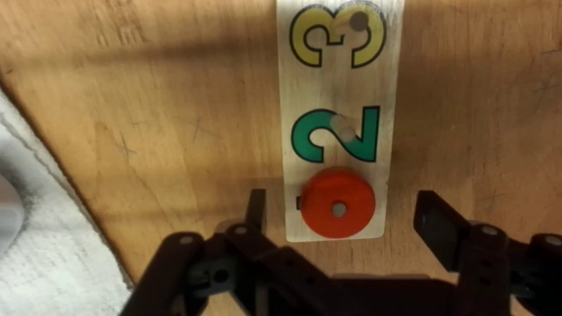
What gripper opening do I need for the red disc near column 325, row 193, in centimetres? 3.7 cm.
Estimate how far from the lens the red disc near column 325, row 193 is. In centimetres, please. 15.9 cm.
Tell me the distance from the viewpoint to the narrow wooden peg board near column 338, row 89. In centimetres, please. 15.6 cm.
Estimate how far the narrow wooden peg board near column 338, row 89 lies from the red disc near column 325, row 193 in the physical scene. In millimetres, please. 51 mm.
